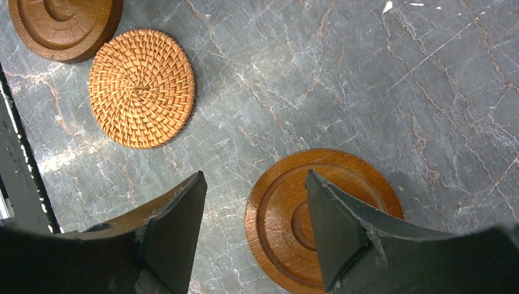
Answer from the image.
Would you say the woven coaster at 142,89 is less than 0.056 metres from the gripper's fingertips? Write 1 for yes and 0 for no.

0

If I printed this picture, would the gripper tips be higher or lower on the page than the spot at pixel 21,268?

In the picture, the gripper tips appear higher than the spot at pixel 21,268.

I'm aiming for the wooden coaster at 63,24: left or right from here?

Should be left.

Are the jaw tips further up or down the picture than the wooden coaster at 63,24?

The jaw tips are further down in the picture.

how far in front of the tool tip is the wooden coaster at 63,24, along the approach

About 14.2 centimetres along the axis.

